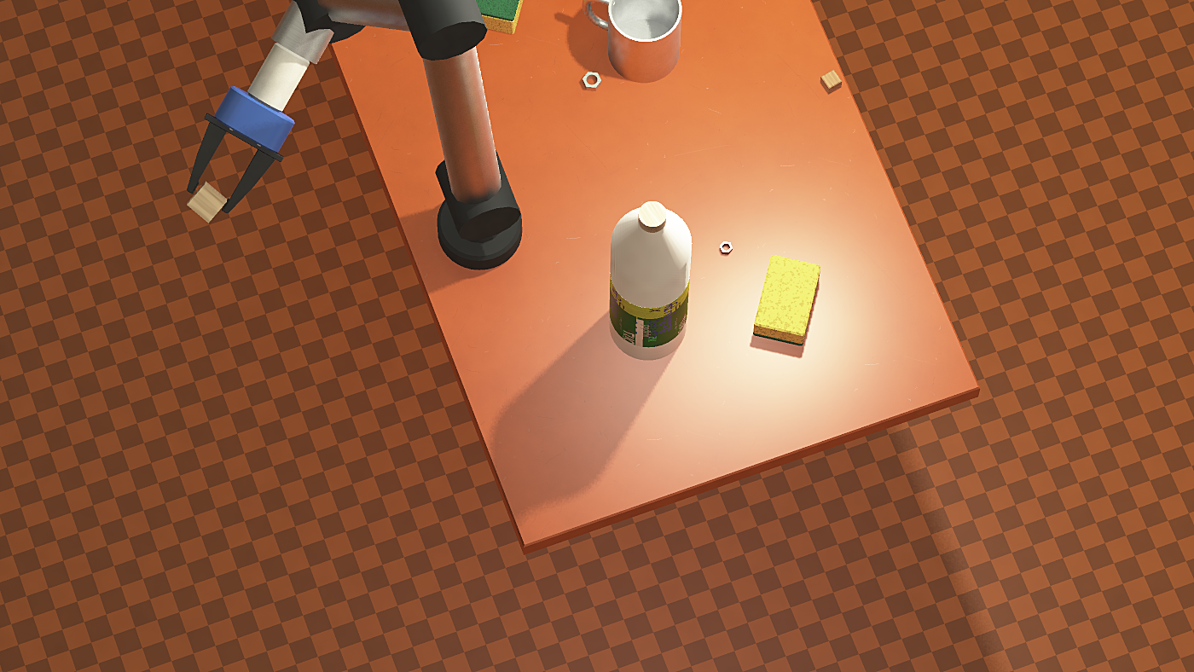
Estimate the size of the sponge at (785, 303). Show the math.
True size ≈ 9.5 cm
Opposite edges: (777, 340), (796, 260)
Apparent size = √((796 − 777)² + (340 − 260)²) = 82 px
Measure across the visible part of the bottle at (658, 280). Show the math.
True size ≈ 8.6 cm
Opposite edges: (609, 279), (688, 282)
Apparent size = √((688 − 609)² + (282 − 279)²) = 79 px
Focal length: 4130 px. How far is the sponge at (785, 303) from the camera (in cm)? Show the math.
Distance = focal length × true size / apparent size = 4130 × 9.5 / 82 = 478.5 cm
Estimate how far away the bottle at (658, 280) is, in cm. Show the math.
Distance = focal length × true size / apparent size = 4130 × 8.6 / 79 = 449.6 cm
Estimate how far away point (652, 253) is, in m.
4.443
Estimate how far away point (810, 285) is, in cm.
468.1
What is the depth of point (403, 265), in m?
5.598
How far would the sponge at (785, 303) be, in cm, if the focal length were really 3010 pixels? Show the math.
Distance = focal length × true size / apparent size = 3010 × 9.5 / 82 = 348.7 cm
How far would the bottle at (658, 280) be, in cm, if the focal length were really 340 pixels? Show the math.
Distance = focal length × true size / apparent size = 340 × 8.6 / 79 = 37.0 cm
